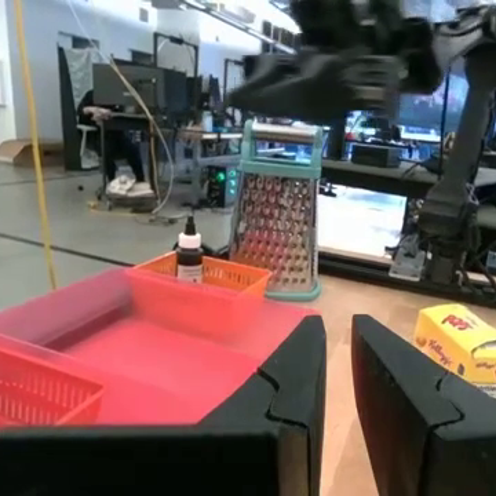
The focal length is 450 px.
Please say distance from gripper finger tip until the box located at (462,343).
Roughly 20.7 cm.
